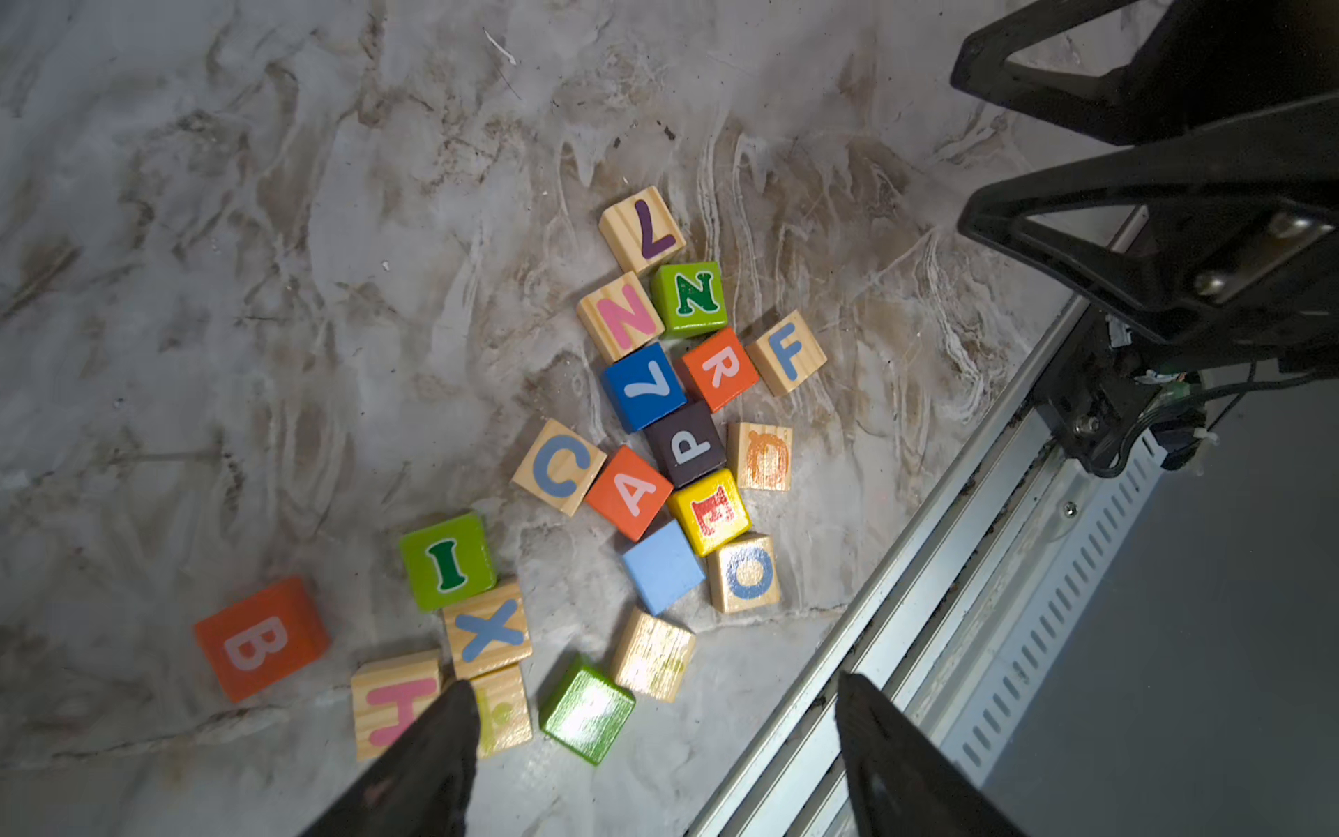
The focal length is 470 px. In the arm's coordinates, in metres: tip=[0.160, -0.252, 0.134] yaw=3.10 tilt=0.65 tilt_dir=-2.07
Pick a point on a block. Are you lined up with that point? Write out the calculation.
Block: pixel (628, 492)
Spot straight below the gripper: (576, 583)
Offset right in the picture ~ 0.020 m
Offset up in the picture ~ 0.039 m
Picture right, in the arm's axes = (cos(yaw), sin(yaw)) = (cos(3.10), sin(3.10)) = (-0.999, 0.042)
Picture up, in the arm's axes = (-sin(yaw), cos(yaw)) = (-0.042, -0.999)
Move = offset right * picture right + offset up * picture up = 0.020 * (-0.999, 0.042) + 0.039 * (-0.042, -0.999) = (-0.022, -0.038) m
Target = tip + move = (0.160, -0.252) + (-0.022, -0.038) = (0.138, -0.290) m
Length of the move = sqrt((-0.022)**2 + (-0.038)**2) = 0.044 m
Lined up (within 0.02 m)? 0.044 >= 0.02, so no
